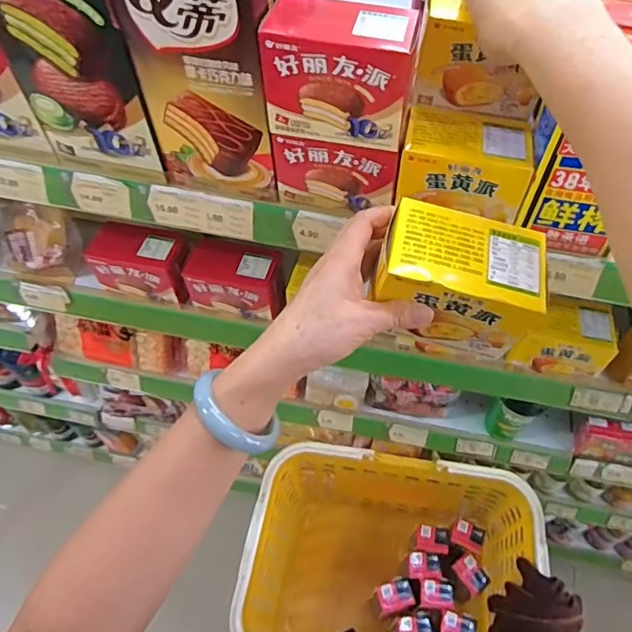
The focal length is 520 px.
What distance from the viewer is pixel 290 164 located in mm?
443

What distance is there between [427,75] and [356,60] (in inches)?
3.87

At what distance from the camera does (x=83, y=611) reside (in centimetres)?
34.5

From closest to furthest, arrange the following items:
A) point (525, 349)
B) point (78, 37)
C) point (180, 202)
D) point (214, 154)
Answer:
1. point (78, 37)
2. point (214, 154)
3. point (180, 202)
4. point (525, 349)

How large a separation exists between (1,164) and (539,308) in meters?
0.52

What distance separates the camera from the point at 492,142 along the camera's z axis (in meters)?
0.40

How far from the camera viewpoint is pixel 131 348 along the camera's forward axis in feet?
3.00

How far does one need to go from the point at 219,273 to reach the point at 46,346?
523mm

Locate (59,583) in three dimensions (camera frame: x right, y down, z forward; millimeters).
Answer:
(-151, 158, 353)

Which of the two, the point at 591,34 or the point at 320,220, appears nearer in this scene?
the point at 591,34

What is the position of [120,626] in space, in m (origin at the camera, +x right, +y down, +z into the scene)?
(-0.117, 0.188, 0.361)

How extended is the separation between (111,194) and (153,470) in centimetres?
29.2

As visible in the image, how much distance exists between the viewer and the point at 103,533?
0.36m

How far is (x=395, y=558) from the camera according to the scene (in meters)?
1.01

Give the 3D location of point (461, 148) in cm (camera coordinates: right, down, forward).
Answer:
(12.0, -13.8, 40.2)

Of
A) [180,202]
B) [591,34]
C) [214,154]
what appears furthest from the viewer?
[180,202]

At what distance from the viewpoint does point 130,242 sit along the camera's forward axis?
0.66 m

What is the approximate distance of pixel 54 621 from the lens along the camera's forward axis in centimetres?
34.5

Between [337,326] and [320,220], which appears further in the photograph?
[320,220]

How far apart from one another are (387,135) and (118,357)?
69.5 cm

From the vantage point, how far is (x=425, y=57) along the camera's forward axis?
1.291ft

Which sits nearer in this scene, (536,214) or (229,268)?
(536,214)

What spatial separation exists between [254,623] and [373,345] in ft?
1.42
